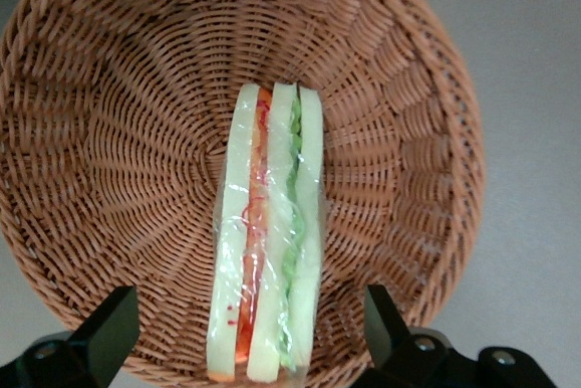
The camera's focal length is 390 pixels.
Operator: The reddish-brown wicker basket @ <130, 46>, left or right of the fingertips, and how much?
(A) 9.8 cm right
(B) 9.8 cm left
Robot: B
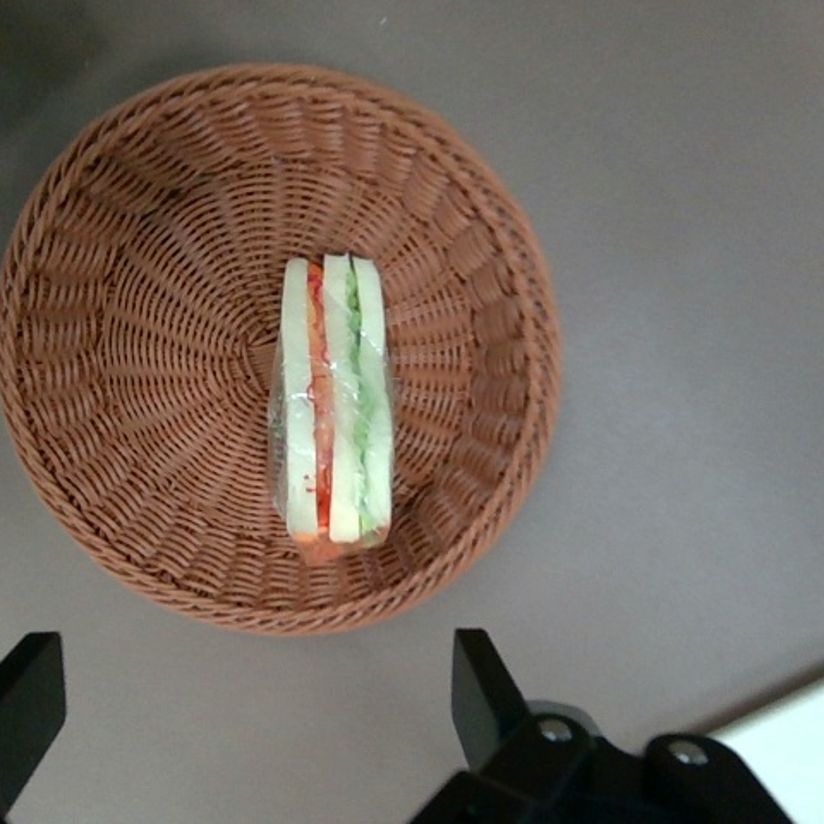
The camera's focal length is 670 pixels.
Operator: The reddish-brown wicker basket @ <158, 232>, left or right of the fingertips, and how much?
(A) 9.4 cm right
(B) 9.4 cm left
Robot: B
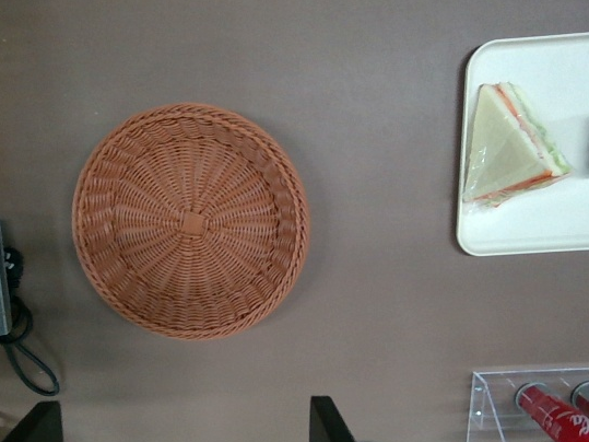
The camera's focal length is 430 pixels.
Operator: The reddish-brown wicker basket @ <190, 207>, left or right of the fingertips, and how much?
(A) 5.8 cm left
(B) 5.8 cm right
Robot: A
